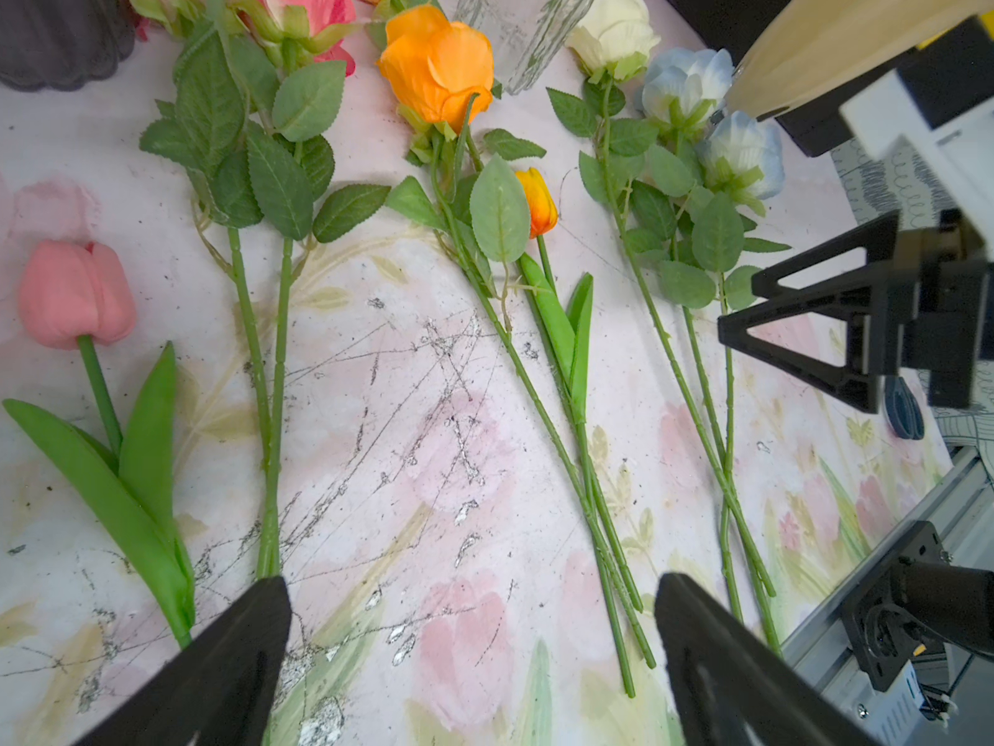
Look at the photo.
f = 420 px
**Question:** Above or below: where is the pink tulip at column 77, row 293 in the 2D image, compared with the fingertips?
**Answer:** above

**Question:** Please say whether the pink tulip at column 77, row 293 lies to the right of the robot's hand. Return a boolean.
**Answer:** false

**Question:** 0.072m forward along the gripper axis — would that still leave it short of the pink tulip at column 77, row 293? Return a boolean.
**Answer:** true

